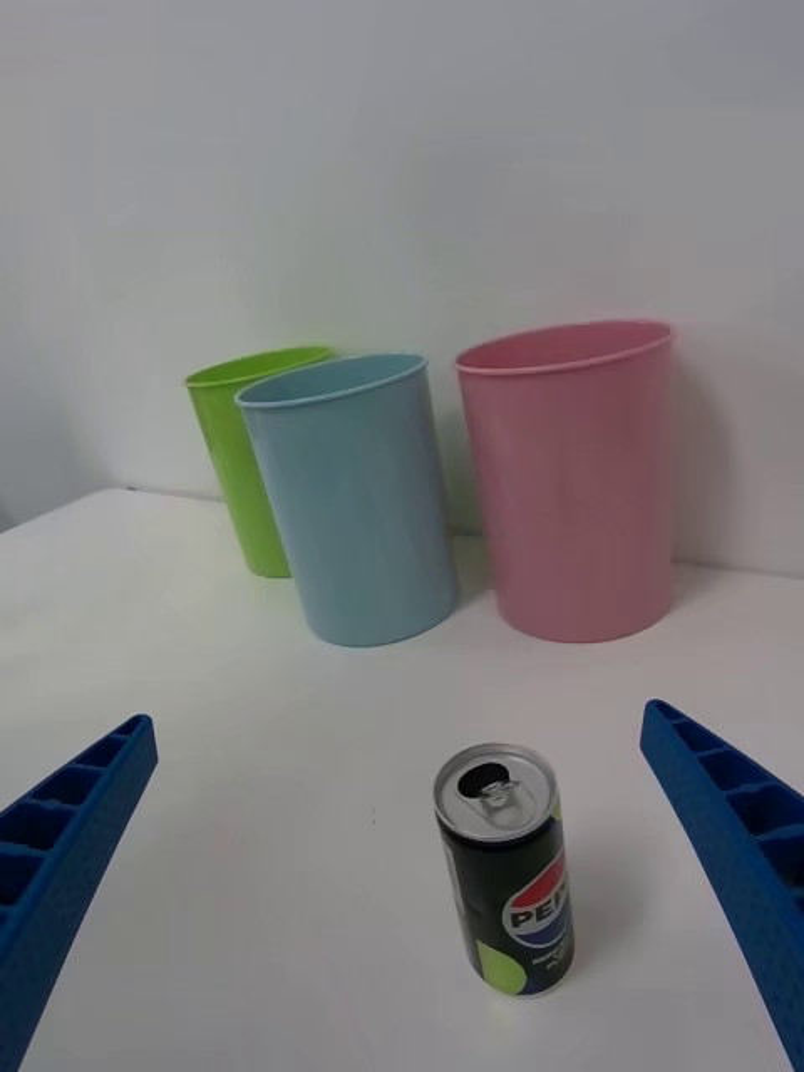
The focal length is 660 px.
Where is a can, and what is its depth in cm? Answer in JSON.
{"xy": [506, 873], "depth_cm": 26.0}
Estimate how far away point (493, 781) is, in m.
0.278
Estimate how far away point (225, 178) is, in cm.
71.5
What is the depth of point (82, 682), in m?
0.605
